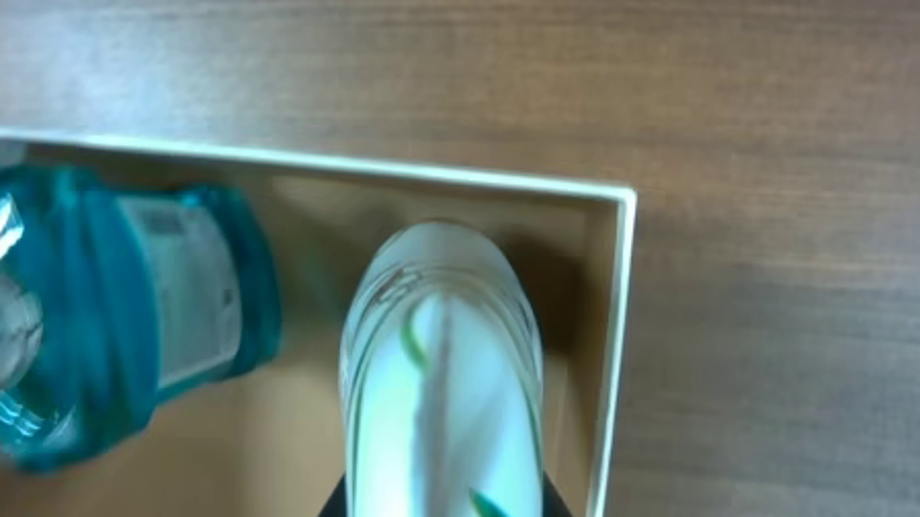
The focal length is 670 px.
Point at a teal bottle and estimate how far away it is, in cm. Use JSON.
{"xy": [144, 265], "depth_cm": 18.5}
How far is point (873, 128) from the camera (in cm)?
26.8
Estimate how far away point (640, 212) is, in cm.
27.5
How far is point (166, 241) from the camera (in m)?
0.204
